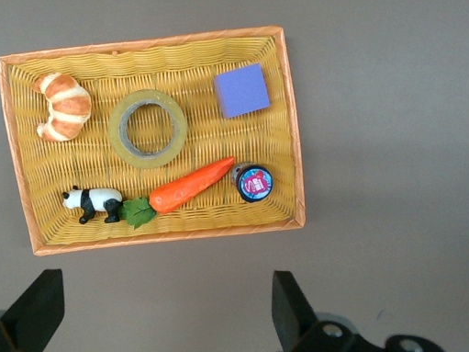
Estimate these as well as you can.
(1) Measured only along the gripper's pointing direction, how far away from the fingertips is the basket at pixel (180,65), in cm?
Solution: About 38.2 centimetres, forward only.
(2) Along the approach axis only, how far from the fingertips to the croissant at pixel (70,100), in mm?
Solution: Still 343 millimetres.
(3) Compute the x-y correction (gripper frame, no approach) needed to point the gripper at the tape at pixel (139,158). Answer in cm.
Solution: In gripper coordinates, pointing the fingers straight at the tape at pixel (139,158) calls for a shift of 6.3 centimetres left and 3.1 centimetres up.
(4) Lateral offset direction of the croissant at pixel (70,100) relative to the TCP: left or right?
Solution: Going by the photo, left.
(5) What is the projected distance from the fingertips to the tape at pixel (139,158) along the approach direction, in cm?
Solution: I'd say 34.4 centimetres.
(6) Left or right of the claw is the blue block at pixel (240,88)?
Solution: Looks like right.
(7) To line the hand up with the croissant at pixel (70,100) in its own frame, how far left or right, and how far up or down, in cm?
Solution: To center the croissant at pixel (70,100) on the tool axis, the gripper moves 15.8 centimetres left and 11.2 centimetres up.
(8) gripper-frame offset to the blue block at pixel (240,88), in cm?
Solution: Move the gripper 7.8 centimetres right, 12.7 centimetres up and 33.0 centimetres forward.
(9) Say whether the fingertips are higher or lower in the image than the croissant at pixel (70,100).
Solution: In the image, the fingertips appear lower than the croissant at pixel (70,100).
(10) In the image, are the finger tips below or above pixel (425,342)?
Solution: The finger tips appear above pixel (425,342) in the image.
